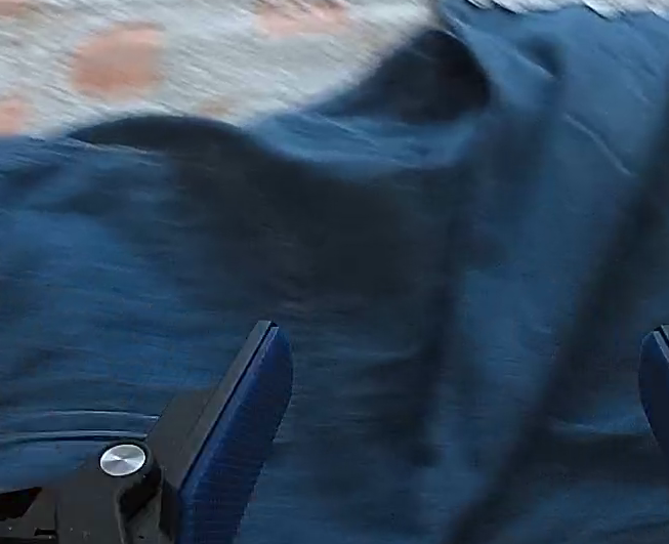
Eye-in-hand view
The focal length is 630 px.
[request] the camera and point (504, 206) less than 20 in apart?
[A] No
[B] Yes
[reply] B
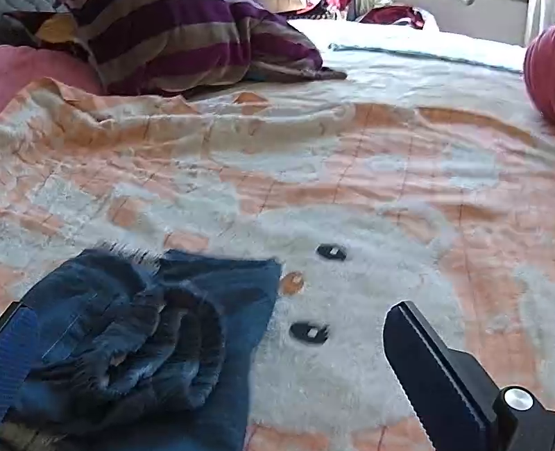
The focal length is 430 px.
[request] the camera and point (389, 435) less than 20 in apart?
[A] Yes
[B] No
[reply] A
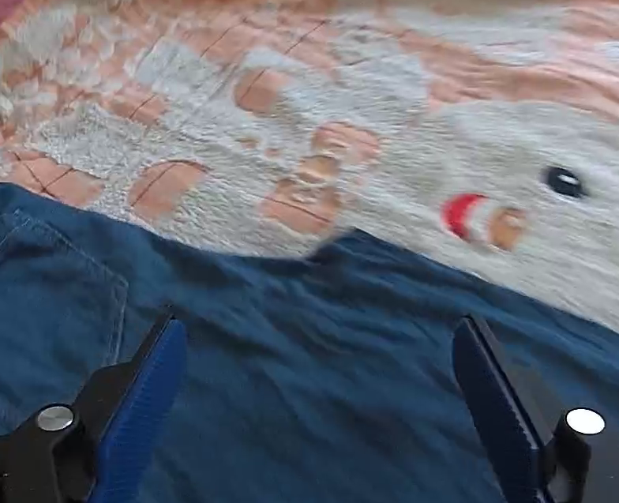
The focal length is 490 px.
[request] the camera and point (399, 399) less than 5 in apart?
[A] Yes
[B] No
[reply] B
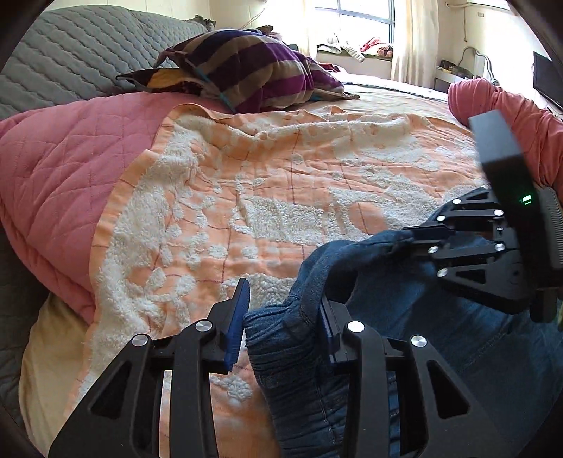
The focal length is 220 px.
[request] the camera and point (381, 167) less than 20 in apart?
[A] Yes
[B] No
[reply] A
